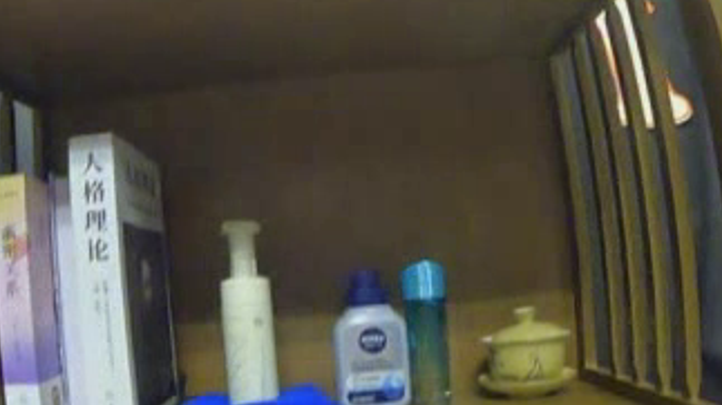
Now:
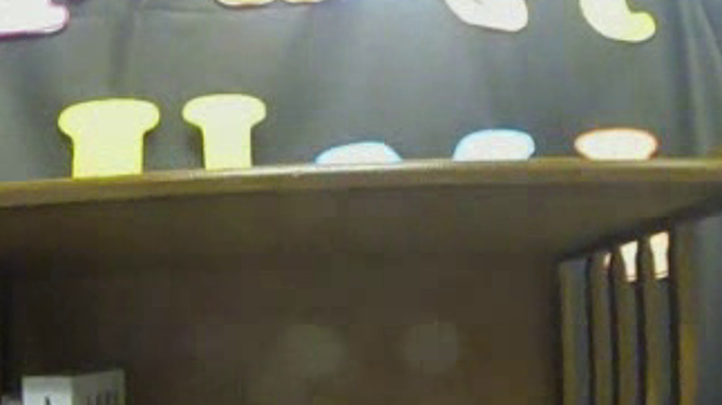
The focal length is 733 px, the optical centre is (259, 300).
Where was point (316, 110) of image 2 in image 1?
out of view
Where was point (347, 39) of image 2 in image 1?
out of view
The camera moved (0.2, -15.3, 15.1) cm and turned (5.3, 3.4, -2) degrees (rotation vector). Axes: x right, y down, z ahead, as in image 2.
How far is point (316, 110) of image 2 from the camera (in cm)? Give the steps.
Same point in image 1: out of view, so can't triangulate
Depth by eye: about 80.2 cm
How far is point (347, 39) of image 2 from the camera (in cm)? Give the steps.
Same point in image 1: out of view, so can't triangulate
Depth by eye: about 81.1 cm
